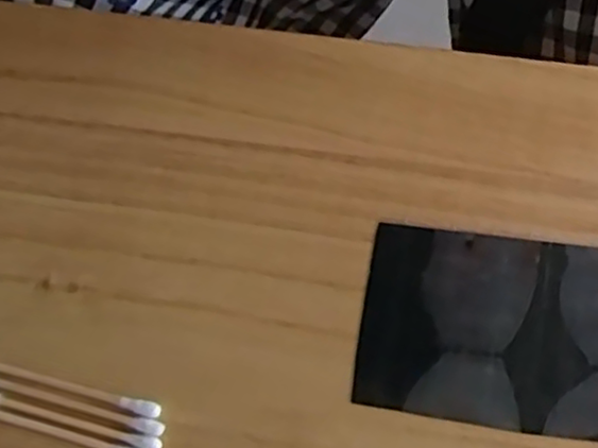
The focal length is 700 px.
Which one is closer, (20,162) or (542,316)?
(542,316)

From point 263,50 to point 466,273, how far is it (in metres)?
0.11

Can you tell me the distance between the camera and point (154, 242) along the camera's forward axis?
0.25m

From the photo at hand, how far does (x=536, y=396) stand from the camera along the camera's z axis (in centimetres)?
21.7

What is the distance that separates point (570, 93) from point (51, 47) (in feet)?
0.62

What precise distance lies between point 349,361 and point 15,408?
10.9 cm

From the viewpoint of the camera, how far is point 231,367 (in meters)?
0.23

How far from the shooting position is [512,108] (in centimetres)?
23.5

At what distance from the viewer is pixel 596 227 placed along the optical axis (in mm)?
224

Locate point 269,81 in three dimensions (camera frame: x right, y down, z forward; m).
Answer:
(-0.010, -0.050, 0.251)

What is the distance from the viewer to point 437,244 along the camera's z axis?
230 mm

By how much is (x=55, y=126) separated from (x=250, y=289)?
9.1 cm

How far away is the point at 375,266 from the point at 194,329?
0.205 ft

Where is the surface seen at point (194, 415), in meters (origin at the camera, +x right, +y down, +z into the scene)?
(-0.032, 0.061, 0.233)

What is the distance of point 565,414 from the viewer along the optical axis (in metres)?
0.21

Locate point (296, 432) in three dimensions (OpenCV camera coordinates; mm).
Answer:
(0, 67, 228)

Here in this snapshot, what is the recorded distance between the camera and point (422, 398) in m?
0.22

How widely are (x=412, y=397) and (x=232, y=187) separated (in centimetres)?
9.3

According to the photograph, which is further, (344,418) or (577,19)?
(577,19)

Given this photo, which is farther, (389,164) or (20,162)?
(20,162)

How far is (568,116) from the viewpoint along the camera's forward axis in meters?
0.23
